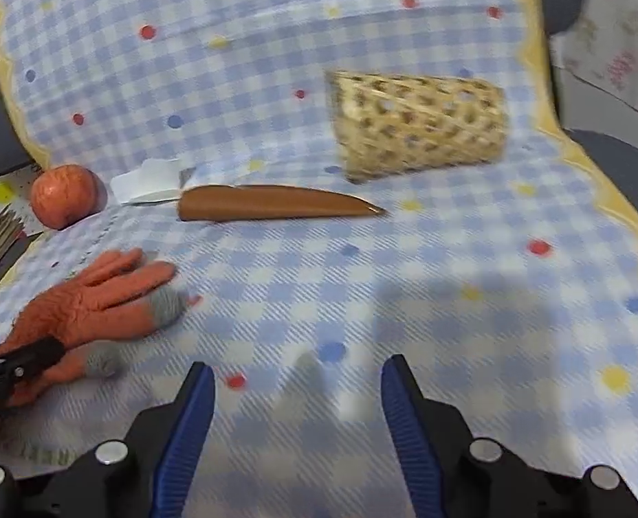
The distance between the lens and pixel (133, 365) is 0.212 metres.
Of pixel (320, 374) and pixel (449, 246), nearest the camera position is pixel (320, 374).
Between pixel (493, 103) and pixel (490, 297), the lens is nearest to pixel (490, 297).
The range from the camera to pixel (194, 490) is 0.165 metres.
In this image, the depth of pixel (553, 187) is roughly 0.284 metres.
